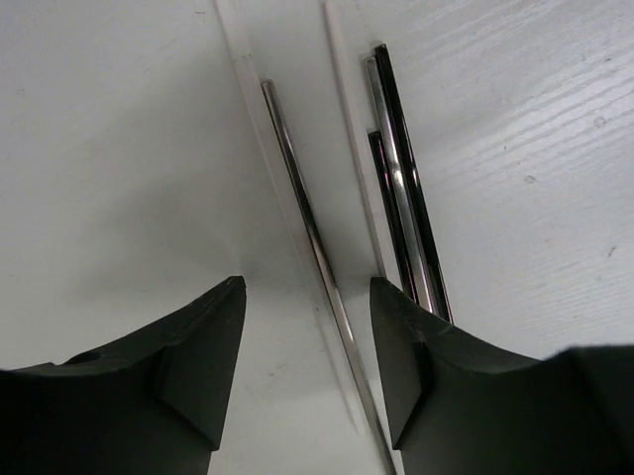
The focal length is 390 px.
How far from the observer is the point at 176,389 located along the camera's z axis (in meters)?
0.080

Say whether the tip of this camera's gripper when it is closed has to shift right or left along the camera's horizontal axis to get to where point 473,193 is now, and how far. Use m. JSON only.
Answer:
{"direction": "right", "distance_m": 0.057}

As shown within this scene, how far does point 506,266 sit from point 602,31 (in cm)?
7.7

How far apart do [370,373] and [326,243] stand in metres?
0.075

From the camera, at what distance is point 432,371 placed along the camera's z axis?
0.068 meters

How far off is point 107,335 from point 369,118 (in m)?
0.153

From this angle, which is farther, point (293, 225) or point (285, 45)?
point (293, 225)

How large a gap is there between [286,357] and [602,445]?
0.514 ft

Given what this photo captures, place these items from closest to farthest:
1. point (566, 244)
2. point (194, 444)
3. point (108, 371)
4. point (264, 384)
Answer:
point (108, 371) → point (194, 444) → point (566, 244) → point (264, 384)

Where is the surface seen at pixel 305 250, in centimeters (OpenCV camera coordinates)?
(-0.5, 0.3, 14.5)

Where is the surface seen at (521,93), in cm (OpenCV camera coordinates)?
(5.8, -4.3, 11.0)

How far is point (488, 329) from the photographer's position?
0.161 meters

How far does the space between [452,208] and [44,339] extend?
19.4cm

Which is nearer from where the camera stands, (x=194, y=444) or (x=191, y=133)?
(x=194, y=444)

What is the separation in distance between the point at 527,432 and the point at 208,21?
0.382 ft

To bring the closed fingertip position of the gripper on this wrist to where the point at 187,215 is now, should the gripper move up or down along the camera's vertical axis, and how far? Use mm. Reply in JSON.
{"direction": "up", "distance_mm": 26}

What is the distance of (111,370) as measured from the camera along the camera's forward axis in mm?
62

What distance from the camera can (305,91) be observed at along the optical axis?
0.374ft

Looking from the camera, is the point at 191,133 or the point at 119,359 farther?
the point at 191,133

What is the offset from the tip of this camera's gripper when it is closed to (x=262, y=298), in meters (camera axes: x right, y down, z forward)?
(-0.018, 0.007, 0.010)

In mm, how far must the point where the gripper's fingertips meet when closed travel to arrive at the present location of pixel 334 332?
32

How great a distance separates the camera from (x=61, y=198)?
0.139 meters

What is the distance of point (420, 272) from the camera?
0.146m

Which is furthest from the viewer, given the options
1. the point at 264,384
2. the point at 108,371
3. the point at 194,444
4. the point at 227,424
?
the point at 227,424

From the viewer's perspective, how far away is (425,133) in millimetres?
118

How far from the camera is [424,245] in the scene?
140 millimetres

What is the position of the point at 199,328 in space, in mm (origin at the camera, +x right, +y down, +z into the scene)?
(-30, 21, 95)
